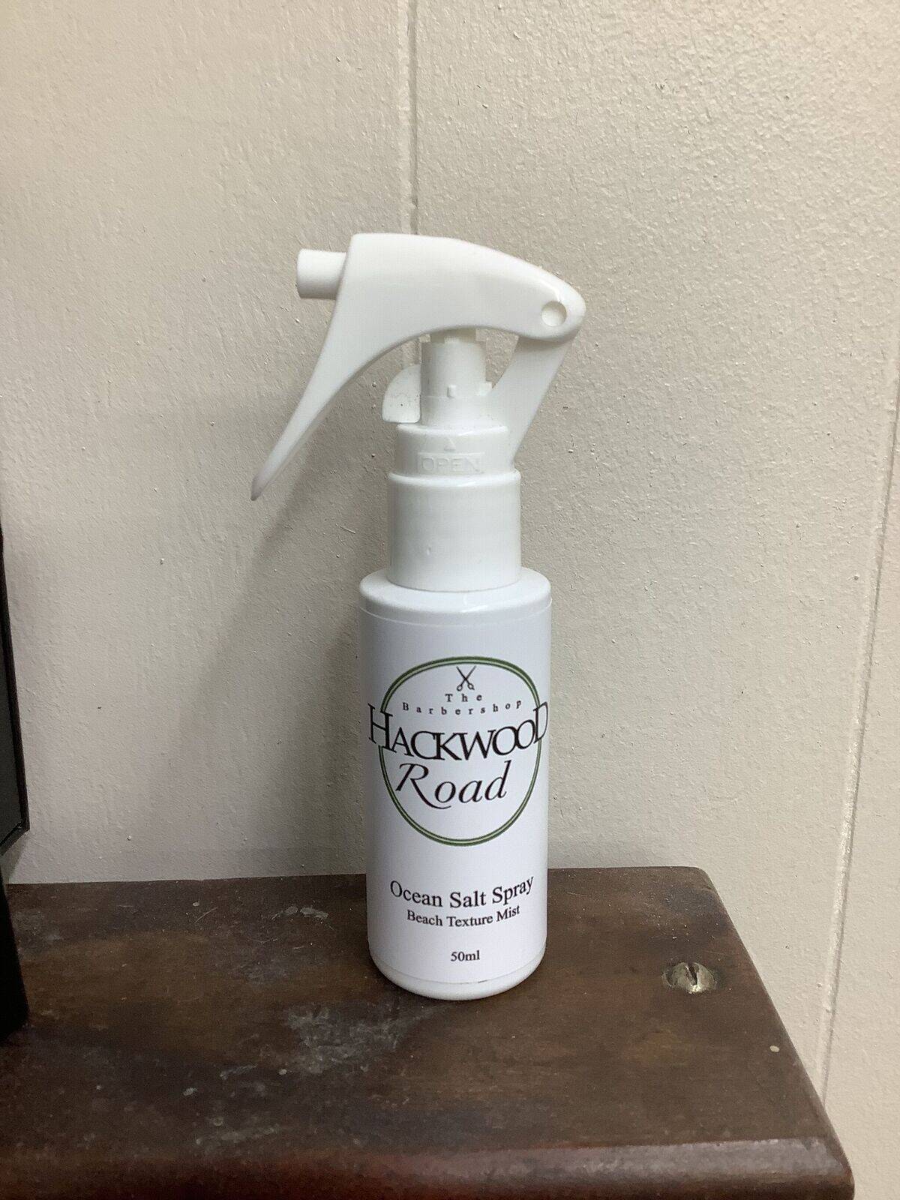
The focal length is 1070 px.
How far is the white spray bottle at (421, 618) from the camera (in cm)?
19.8
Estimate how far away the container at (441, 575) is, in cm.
19.8
